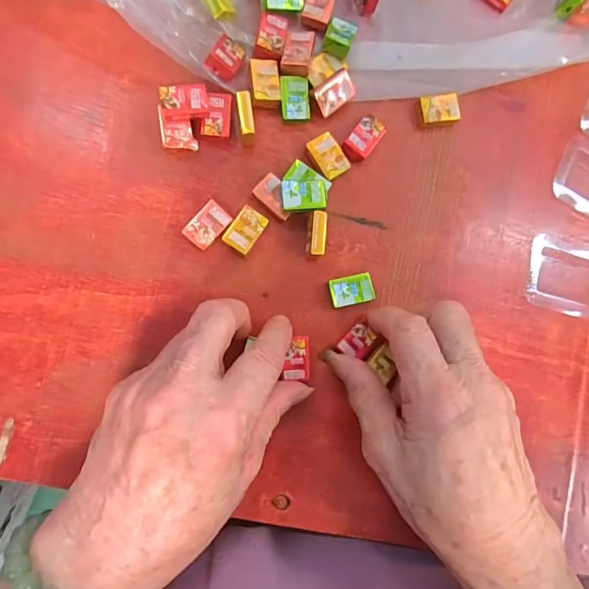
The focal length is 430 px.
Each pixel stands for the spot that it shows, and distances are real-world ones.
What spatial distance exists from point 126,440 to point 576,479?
0.273m

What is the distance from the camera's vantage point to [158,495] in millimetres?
169

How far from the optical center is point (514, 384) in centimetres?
27.0

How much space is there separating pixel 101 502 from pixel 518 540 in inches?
7.07

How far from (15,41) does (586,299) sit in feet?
1.243

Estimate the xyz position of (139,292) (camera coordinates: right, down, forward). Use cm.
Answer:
(-8.6, -0.1, 23.8)

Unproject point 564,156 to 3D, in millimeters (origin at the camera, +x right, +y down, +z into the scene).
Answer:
(178, -91, 282)

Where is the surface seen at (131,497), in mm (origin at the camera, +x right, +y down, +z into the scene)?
(-65, 81, 170)

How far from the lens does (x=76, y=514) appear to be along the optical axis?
180mm

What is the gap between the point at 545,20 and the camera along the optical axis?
28.7 centimetres

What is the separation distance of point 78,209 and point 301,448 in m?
0.184

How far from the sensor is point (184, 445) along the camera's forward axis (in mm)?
167

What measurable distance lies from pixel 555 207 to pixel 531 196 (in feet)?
0.058

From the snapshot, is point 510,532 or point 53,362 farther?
point 53,362

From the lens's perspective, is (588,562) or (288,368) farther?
(588,562)

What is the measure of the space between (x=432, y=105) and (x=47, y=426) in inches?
11.32

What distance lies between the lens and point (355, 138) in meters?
0.257

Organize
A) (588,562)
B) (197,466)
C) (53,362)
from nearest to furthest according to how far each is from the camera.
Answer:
(197,466) → (53,362) → (588,562)

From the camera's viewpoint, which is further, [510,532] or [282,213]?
[282,213]

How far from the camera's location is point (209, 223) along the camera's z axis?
0.782ft

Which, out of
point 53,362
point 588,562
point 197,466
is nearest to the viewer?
point 197,466

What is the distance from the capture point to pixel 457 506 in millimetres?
185

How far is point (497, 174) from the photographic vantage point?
27.9 centimetres
